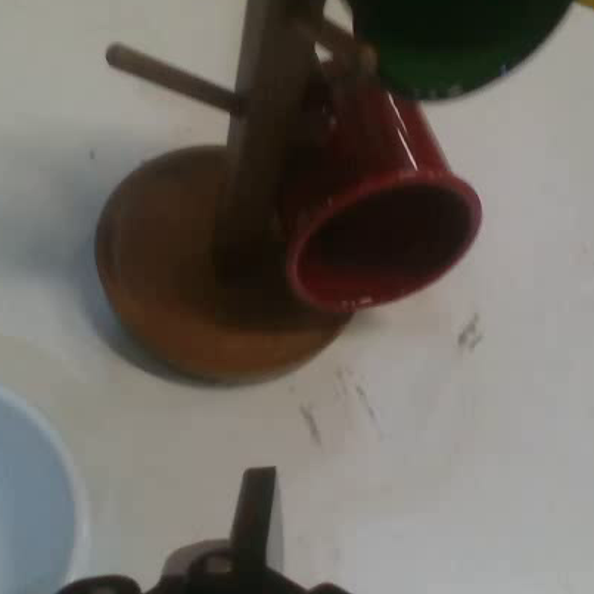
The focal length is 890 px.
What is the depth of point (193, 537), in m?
0.420
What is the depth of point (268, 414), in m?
0.457
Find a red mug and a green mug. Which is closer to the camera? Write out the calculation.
Red mug: pixel (379, 218), depth ≈ 47.7 cm
Green mug: pixel (445, 37), depth ≈ 33.2 cm
Depths: 33.2 < 47.7
Closer: green mug
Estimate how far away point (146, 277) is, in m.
0.466
